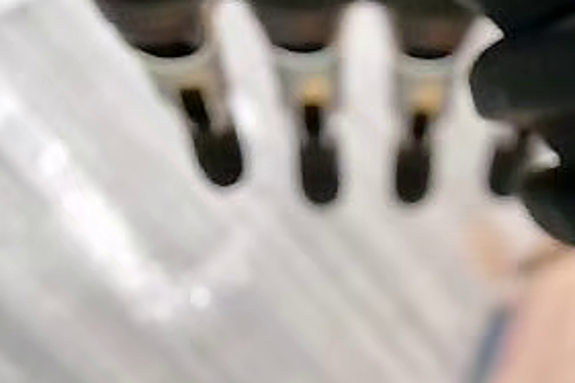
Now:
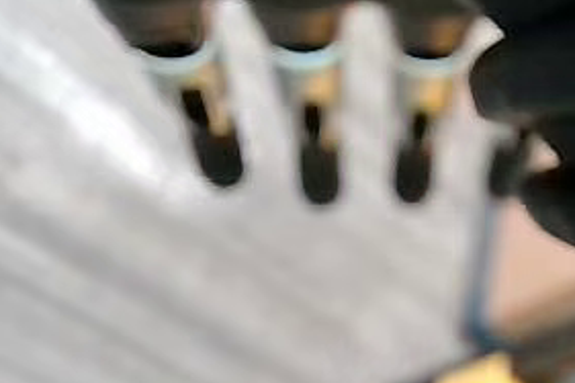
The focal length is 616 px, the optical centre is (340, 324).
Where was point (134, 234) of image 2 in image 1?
[91, 336]
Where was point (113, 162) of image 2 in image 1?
[92, 260]
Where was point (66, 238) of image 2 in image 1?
[15, 327]
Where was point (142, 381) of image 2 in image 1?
out of view
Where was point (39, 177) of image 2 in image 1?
[7, 259]
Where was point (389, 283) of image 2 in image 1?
out of view
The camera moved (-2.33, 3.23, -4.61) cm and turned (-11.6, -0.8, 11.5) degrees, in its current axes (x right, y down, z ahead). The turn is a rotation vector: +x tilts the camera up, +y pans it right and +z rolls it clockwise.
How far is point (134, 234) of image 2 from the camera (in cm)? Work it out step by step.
Match in image 1: (91, 336)
Lens distortion: small
Without the rotation = (91, 336) rotated by (11.6, 0.8, -11.5) degrees = (94, 260)
Parallax in x = 94 - 134 = -40 px
Pixels from centre = 94 - 340 = -246 px
Depth = (focal length * move right - pixels from centre * move ahead) / parallax = (616 * (-2.33) - (-246) * (-4.61)) / (-40) = (-1435.28 - 1134.06) / (-40) = -2569.34 / (-40) = 64.2 cm
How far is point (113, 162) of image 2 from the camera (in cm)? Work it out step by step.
Match in image 1: (92, 260)
Lens distortion: small
Without the rotation = (92, 260) rotated by (11.6, 0.8, -11.5) degrees = (73, 184)
Parallax in x = 73 - 113 = -40 px
Pixels from centre = 73 - 340 = -267 px
Depth = (focal length * move right - pixels from centre * move ahead) / parallax = (616 * (-2.33) - (-267) * (-4.61)) / (-40) = (-1435.28 - 1230.87) / (-40) = -2666.15 / (-40) = 66.7 cm
